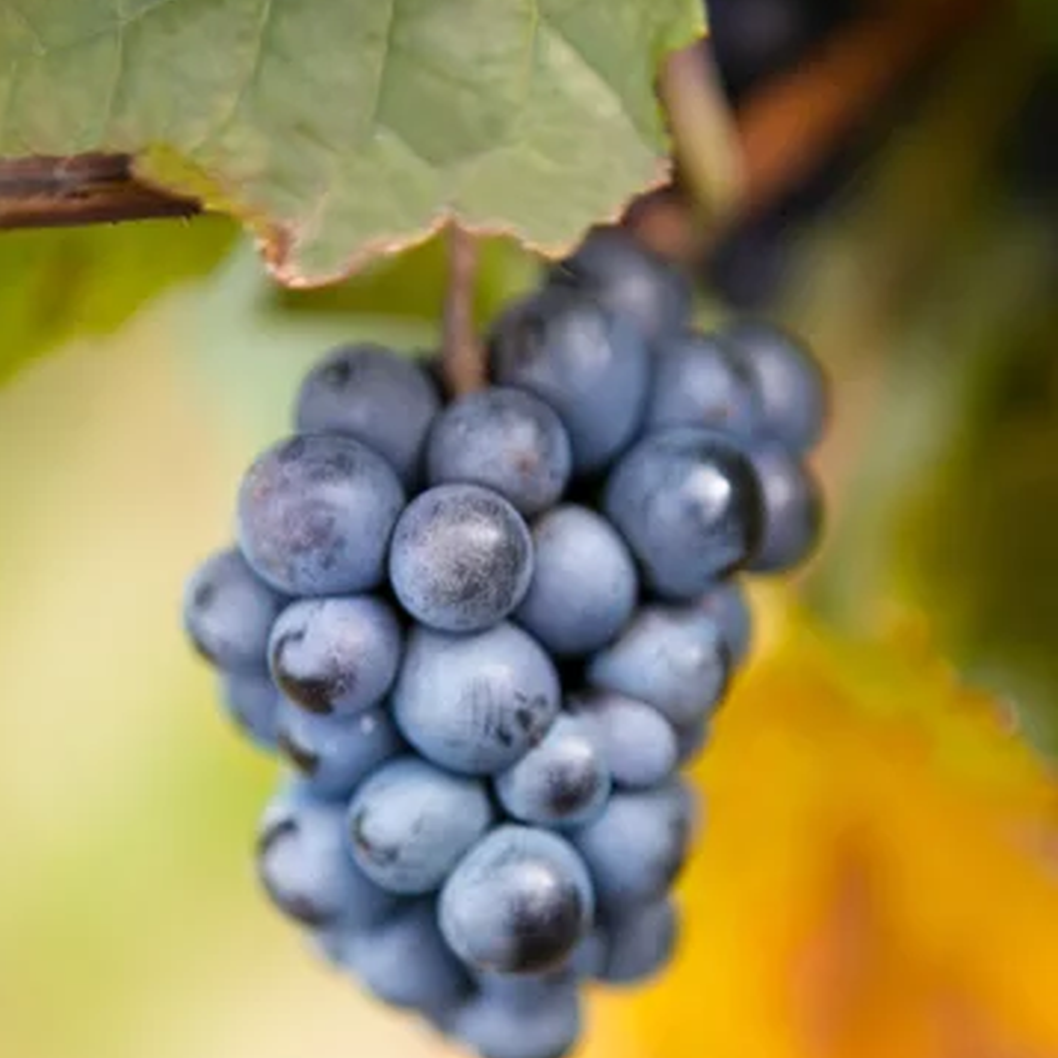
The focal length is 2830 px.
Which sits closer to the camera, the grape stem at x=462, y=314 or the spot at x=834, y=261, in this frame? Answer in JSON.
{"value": "grape stem at x=462, y=314"}
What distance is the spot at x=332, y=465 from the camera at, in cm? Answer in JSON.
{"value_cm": 23.7}
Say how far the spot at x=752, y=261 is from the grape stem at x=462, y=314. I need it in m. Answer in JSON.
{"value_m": 0.103}
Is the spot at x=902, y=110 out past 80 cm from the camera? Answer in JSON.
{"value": false}
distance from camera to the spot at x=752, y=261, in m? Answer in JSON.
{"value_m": 0.345}
